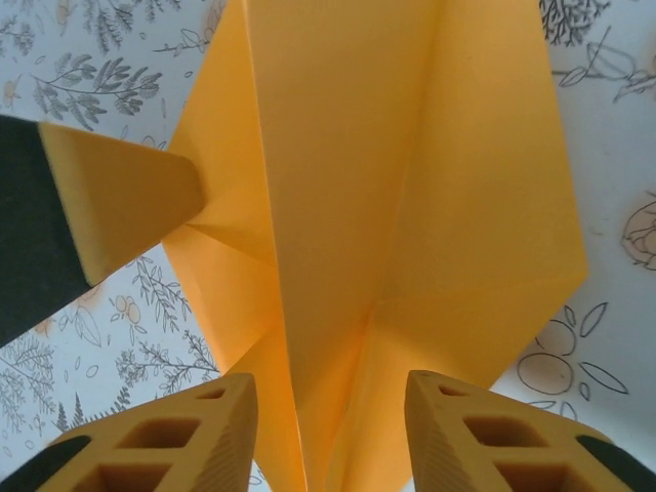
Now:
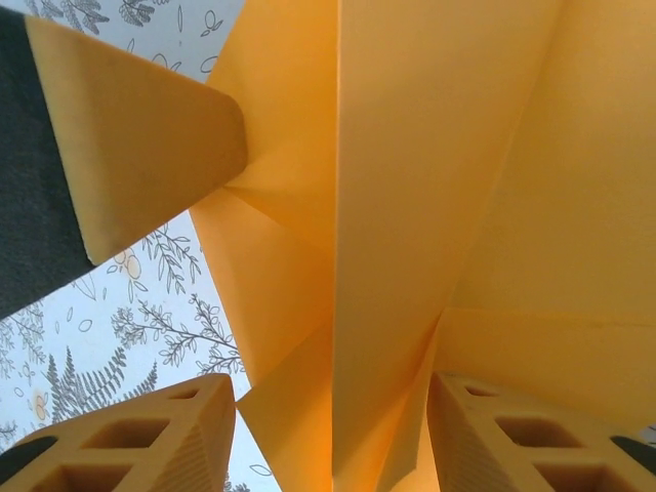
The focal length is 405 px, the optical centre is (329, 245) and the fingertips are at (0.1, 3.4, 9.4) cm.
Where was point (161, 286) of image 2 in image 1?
[158, 327]
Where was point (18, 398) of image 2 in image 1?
[29, 450]
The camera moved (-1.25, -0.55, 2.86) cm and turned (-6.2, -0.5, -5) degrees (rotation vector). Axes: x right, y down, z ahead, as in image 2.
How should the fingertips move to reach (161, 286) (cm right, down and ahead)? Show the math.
In image 1: (158, 327)
Lens distortion: small
Corrected for the turn = (158, 327) rotated by (6.2, 0.5, 5) degrees = (160, 267)
Shift in y = 267 - 286 = -19 px
Pixels from centre = 267 - 245 = 22 px
Depth = (focal length × move down - pixels from centre × move ahead) / shift = (405 × (-0.55) - 22 × 2.86) / (-19) = (-222.75 - 62.92) / (-19) = -285.67 / (-19) = 15.0 cm
Right of the camera = (x - centre x) × depth / focal length = (161 - 329) × 15.0 / 405 = -6.2 cm
Down from the camera = (y - centre y) × depth / focal length = (286 - 245) × 15.0 / 405 = 1.5 cm
Offset = (right, down, depth) - fingertips = (-6.2, 1.5, 15.0) - (0.1, 3.4, 9.4) = (-6.3, -1.9, 5.6) cm
Would closing now pinch that exact spot? no
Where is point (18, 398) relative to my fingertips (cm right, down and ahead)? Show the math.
In image 1: (29, 450)
Lens distortion: small
Corrected for the turn = (29, 450) rotated by (6.2, 0.5, 5) degrees = (33, 372)
Shift in y = 372 - 398 = -26 px
Pixels from centre = 372 - 245 = 127 px
Depth = (focal length × move down - pixels from centre × move ahead) / shift = (405 × (-0.55) - 127 × 2.86) / (-26) = (-222.75 - 363.22) / (-26) = -585.97 / (-26) = 22.5 cm
Right of the camera ≈ -17.4 cm
Down from the camera ≈ 8.6 cm
Offset = (right, down, depth) - fingertips = (-17.4, 8.6, 22.5) - (0.1, 3.4, 9.4) = (-17.5, 5.2, 13.1) cm
Would closing now pinch that exact spot? no
